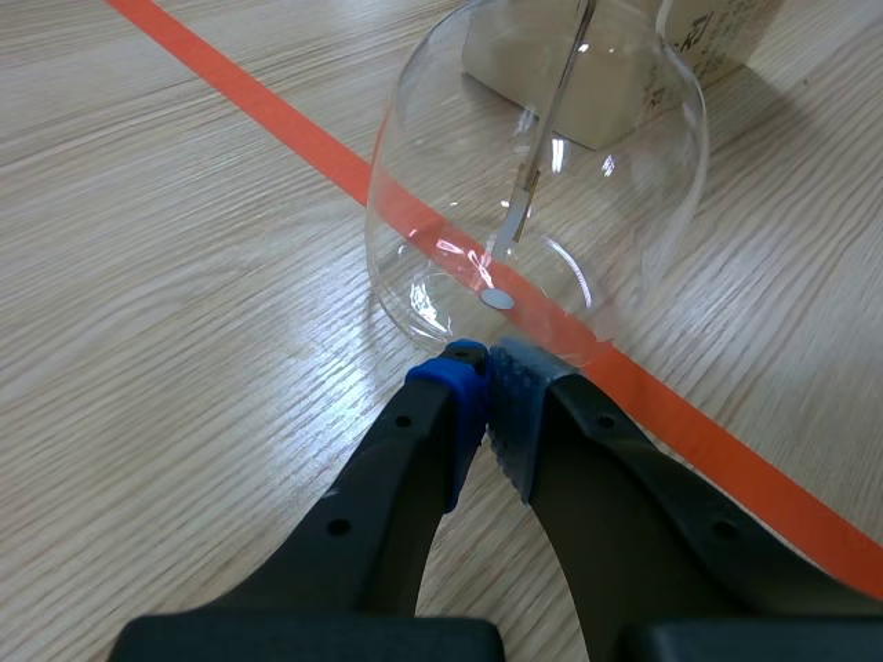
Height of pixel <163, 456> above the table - 0 millimetres.
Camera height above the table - 149 millimetres.
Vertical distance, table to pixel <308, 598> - 86 millimetres.
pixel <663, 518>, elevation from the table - 84 millimetres.
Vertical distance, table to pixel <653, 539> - 80 millimetres.
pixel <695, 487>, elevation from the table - 82 millimetres.
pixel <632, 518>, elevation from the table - 77 millimetres.
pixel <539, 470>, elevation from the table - 51 millimetres.
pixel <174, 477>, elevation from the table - 0 millimetres.
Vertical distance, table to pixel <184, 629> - 98 millimetres.
